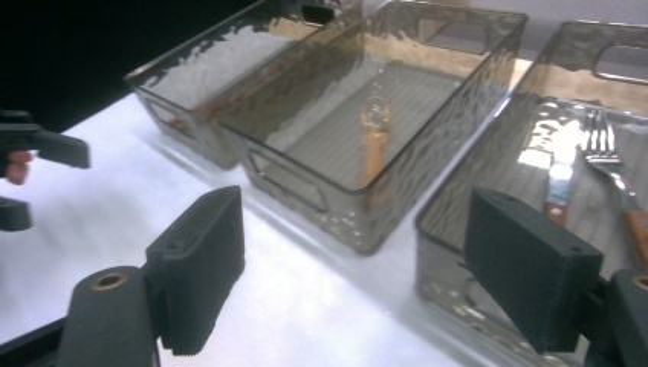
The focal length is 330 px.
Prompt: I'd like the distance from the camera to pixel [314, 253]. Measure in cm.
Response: ~26.4 cm

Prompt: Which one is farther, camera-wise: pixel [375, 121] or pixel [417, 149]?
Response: Pixel [375, 121]

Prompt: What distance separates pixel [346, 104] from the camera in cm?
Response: ~38.8 cm

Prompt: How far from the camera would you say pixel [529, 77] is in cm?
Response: ~25.4 cm

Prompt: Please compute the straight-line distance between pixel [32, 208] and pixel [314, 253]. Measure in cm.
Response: ~33.4 cm

